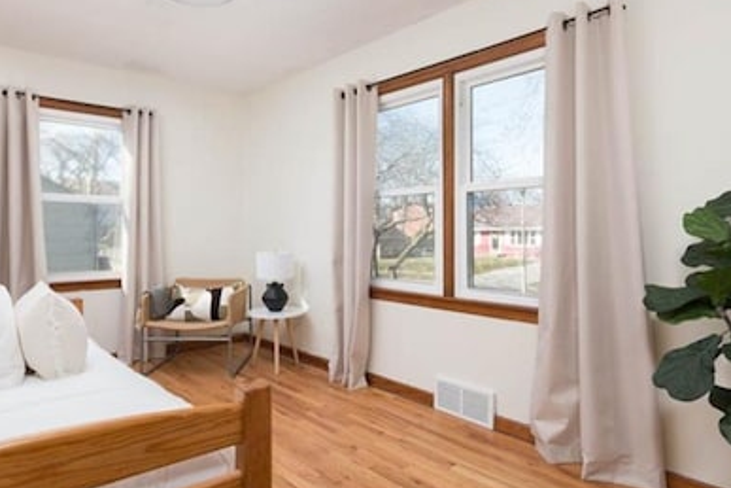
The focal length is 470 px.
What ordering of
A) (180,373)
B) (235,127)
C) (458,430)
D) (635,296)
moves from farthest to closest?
(235,127), (180,373), (458,430), (635,296)

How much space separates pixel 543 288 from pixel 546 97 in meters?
0.96

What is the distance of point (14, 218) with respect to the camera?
10.5 ft

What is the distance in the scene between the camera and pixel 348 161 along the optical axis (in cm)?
343

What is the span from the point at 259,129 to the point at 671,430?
3.78 metres

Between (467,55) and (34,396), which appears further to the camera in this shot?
(467,55)

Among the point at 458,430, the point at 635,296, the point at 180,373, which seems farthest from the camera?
the point at 180,373

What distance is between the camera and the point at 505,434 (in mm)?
2719

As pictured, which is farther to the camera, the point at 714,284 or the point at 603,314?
the point at 603,314

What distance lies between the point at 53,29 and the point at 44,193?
49.9 inches

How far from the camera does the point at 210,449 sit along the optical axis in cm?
111

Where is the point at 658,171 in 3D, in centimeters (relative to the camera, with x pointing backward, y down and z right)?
(-223, -33, 129)

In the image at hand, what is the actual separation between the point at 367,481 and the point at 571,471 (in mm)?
968

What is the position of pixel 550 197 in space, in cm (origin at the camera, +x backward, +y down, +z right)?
(-244, -24, 90)

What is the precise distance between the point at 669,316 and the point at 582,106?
1018 mm

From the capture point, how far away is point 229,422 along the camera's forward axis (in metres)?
1.14

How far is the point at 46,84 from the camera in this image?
345 centimetres

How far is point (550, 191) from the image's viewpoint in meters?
2.45

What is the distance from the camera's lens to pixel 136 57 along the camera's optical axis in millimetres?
3541

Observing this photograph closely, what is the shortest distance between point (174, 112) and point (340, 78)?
1.63 m

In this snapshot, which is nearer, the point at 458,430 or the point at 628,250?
the point at 628,250

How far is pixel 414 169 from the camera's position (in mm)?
3327

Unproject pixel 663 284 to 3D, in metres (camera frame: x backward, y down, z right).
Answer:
(-2.25, 0.18, 1.32)
